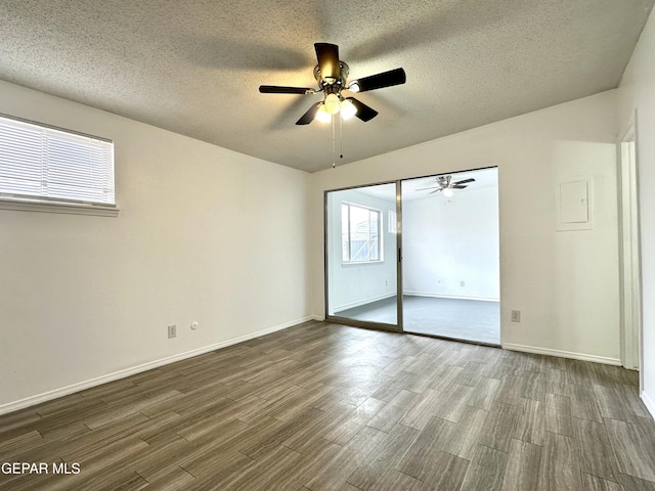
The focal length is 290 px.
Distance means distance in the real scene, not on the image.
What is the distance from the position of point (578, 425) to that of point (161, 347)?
363 cm

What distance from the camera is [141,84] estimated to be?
2.37m

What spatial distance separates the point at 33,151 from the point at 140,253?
1147 mm

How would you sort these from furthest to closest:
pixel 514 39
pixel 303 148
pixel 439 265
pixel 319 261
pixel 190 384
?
1. pixel 439 265
2. pixel 319 261
3. pixel 303 148
4. pixel 190 384
5. pixel 514 39

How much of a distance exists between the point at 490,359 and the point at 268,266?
3.04 meters

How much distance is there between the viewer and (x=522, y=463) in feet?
5.22

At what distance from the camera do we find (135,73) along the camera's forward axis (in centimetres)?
222

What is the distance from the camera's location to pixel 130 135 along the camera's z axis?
115 inches

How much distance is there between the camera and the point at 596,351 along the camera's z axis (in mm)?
2947

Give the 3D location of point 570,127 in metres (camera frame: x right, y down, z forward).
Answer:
(2.54, -1.24, 3.06)

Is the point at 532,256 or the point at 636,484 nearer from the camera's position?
the point at 636,484

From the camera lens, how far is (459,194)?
663cm

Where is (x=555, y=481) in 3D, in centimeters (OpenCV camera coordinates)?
(114, 118, 147)

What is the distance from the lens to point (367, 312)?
4.83 m

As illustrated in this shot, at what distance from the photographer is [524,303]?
330 cm

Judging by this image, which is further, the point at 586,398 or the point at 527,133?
the point at 527,133

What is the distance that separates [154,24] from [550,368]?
13.9 ft

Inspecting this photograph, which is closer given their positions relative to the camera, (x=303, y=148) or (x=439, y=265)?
(x=303, y=148)

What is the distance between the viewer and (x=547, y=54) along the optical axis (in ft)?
7.29

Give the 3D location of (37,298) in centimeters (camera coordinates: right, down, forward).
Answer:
(-235, 43, 237)

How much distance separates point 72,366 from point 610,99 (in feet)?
18.3

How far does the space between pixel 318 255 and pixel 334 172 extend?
4.67 feet

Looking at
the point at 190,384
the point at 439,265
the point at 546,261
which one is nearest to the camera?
the point at 190,384
